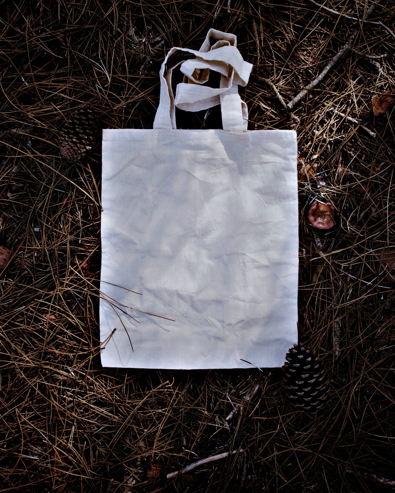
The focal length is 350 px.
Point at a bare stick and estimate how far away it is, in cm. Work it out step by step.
Position in the image: (202, 462)
Opposite edges: (166, 476), (242, 449)
Size in pixels = √((242 − 166)² + (476 − 449)²) = 81 px
Real size ≈ 14.4 cm
Distance = focal length × real size / size in pixels = 350 × 14.4 / 81 = 62.2 cm
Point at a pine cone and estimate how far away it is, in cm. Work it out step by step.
Position in the image: (305, 379)
Opposite edges: (297, 344), (313, 412)
Size in pixels = √((313 − 297)² + (412 − 344)²) = 70 px
Real size ≈ 11.8 cm
Distance = focal length × real size / size in pixels = 350 × 11.8 / 70 = 59.0 cm
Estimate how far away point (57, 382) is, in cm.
62.2
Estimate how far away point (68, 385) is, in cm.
62.3
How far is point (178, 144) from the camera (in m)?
0.591
